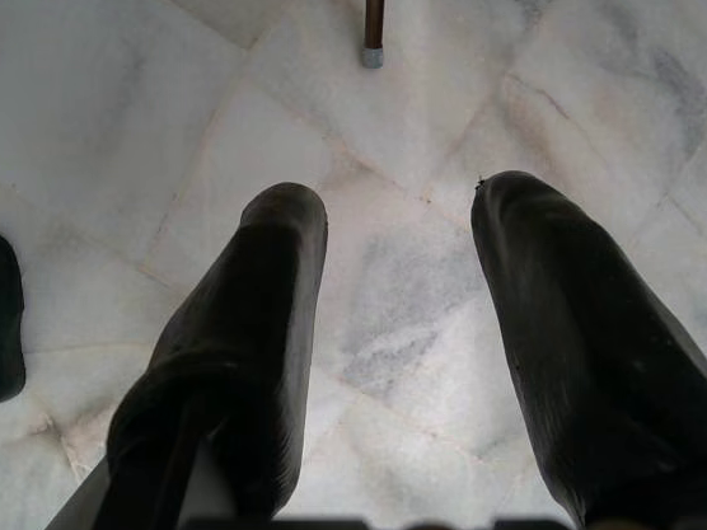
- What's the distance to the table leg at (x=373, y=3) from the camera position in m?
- ~0.571 m.
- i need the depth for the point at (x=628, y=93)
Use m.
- ~0.684 m.
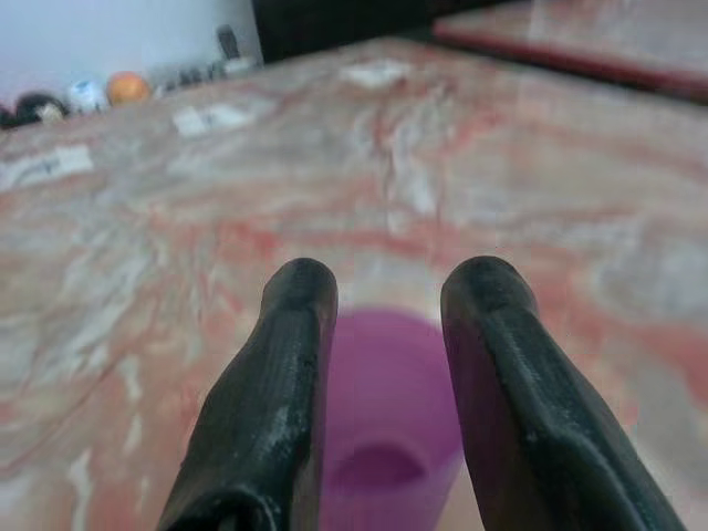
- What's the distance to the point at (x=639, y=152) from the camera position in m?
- ~0.441 m.
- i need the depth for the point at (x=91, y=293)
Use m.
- ~0.340 m.
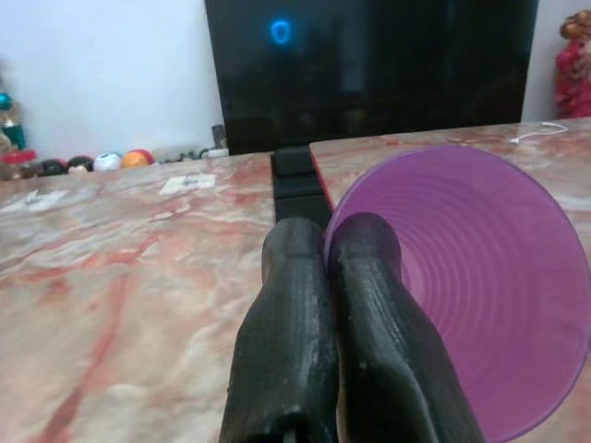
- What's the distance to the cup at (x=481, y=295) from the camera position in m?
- ~0.129 m.
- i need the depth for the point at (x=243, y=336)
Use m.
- ~0.067 m.
